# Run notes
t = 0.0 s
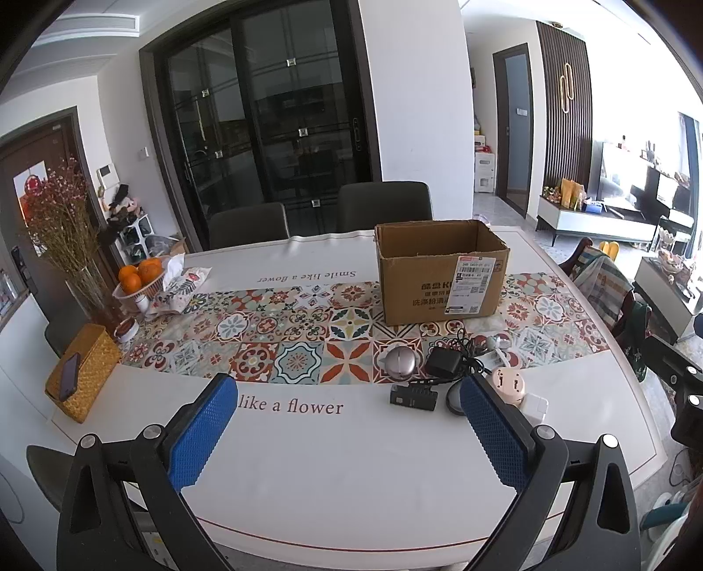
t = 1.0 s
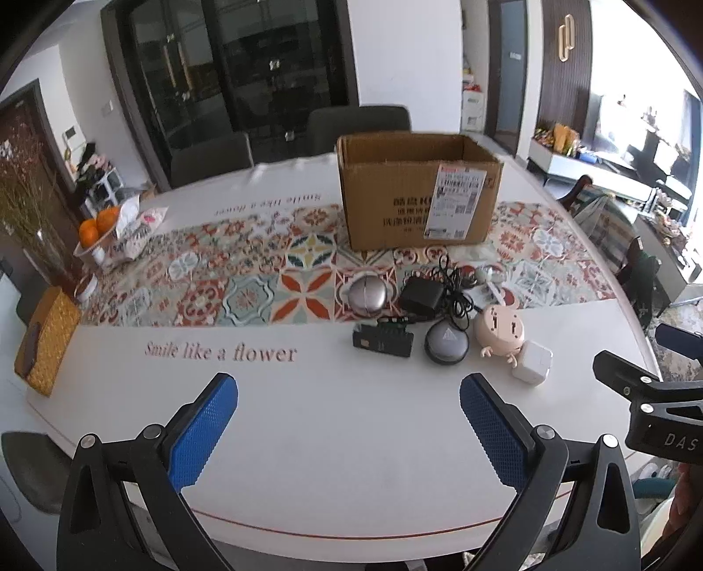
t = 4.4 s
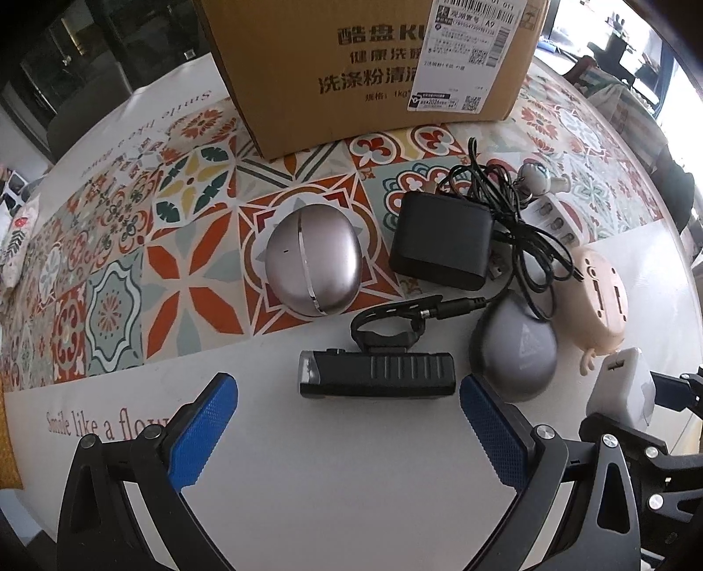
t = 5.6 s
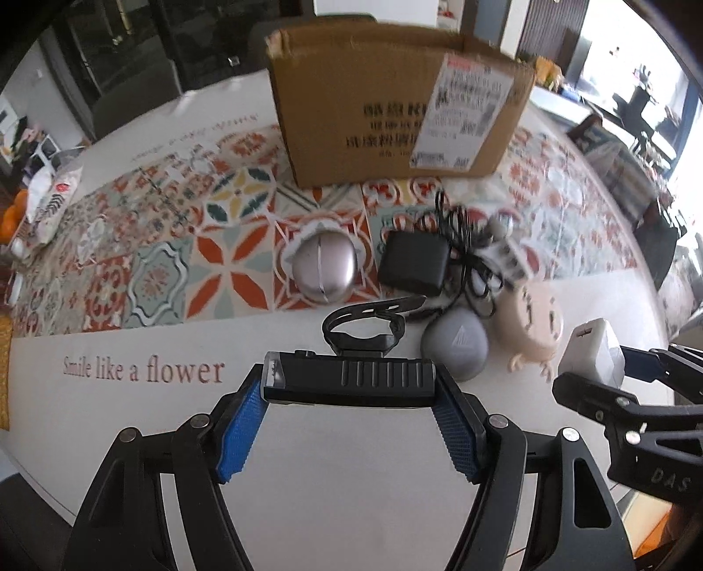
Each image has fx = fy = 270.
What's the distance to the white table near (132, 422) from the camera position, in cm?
17.5 centimetres
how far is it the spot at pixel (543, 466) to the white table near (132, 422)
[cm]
30.0 centimetres
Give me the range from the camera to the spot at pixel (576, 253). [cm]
23.4 centimetres
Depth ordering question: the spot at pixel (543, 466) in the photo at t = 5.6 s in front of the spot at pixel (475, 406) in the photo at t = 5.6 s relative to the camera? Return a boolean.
True
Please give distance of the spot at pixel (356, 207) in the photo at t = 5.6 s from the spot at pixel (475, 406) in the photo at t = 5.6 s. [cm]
21.7 centimetres
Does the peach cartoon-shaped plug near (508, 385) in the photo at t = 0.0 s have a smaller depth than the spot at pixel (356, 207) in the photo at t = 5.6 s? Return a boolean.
False
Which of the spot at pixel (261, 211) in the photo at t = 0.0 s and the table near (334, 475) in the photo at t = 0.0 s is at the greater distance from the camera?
The spot at pixel (261, 211) in the photo at t = 0.0 s
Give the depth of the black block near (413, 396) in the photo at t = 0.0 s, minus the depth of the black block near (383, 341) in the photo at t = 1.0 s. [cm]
6.3 centimetres
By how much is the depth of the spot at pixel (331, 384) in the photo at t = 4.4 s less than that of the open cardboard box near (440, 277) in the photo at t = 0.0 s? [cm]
32.5 centimetres
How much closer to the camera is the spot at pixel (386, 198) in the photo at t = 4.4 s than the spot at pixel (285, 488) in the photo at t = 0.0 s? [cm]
12.6 centimetres
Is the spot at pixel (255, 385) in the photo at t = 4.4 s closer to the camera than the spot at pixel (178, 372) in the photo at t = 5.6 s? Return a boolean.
True
